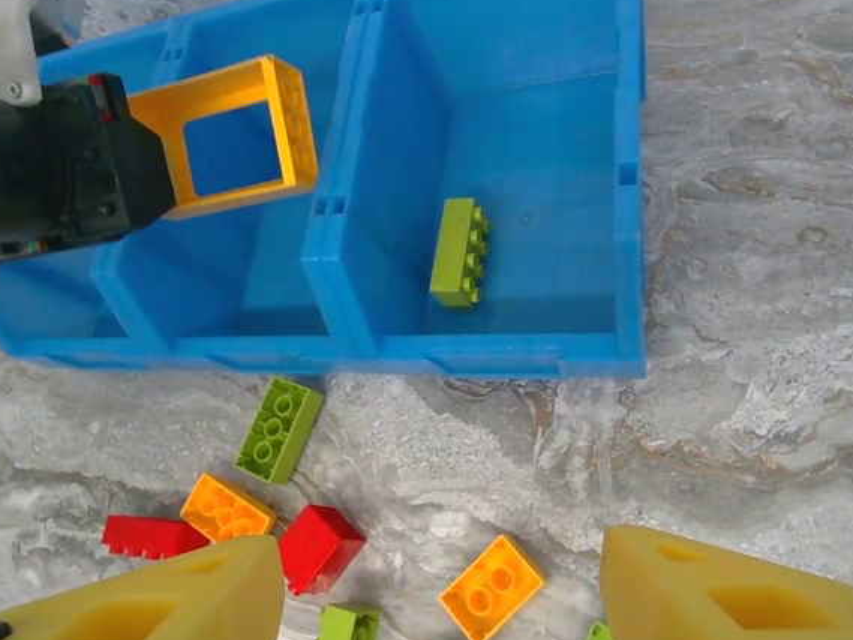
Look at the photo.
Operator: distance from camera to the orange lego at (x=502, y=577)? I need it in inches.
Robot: 11.8 inches
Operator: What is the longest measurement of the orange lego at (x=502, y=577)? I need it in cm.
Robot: 5.0 centimeters
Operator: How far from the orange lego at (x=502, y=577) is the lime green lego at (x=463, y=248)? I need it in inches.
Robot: 7.4 inches
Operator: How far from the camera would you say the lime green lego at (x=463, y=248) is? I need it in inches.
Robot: 14.0 inches
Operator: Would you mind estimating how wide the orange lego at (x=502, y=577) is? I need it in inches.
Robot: 1.2 inches
